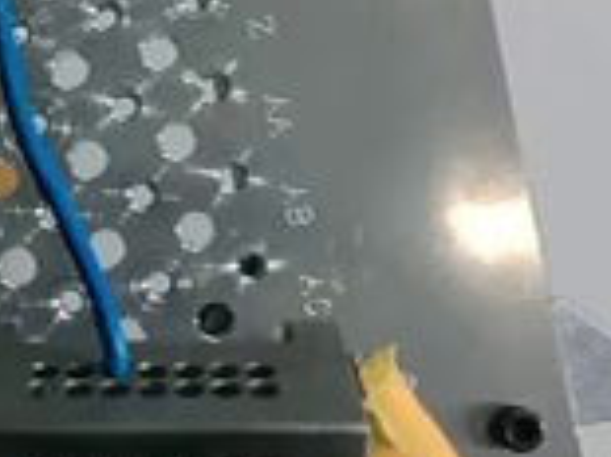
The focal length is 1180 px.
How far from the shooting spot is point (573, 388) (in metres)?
0.29

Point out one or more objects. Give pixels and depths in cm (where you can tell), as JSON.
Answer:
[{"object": "blue cable", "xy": [21, 100]}, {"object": "black connector", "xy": [159, 395], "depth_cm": 11.3}]

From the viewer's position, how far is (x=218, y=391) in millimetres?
116

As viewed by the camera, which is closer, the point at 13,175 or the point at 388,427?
the point at 388,427

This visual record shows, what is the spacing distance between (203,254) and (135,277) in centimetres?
1.5

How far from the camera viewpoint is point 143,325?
0.26 metres

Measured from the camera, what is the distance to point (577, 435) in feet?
0.88

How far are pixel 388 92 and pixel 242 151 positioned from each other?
34 mm

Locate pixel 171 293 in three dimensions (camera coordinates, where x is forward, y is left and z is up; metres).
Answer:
(0.256, 0.029, -0.014)

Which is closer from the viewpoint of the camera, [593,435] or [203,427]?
[203,427]

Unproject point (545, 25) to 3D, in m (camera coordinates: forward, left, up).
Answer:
(0.282, -0.054, 0.046)

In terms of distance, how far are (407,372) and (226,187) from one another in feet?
0.18

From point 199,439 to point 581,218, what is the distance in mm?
195

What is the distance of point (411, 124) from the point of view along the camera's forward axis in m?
0.26

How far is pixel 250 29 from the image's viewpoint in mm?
258

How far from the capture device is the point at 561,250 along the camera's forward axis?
28.7cm

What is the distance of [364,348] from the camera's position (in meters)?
0.26
